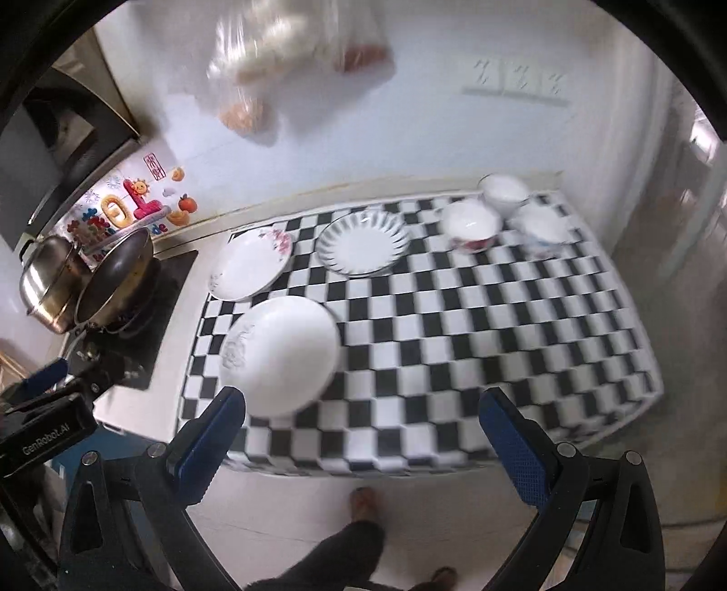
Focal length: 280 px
Should a rope on the flower-print plate at (x=250, y=264) be pulled rightwards to centre it in the frame?
[A] no
[B] yes
-> [B] yes
Suppose you stand behind the camera facing the same way. Which shoulder, left or right, is the flower-print plate at (x=250, y=264) farther from?
[A] left
[B] right
-> [B] right
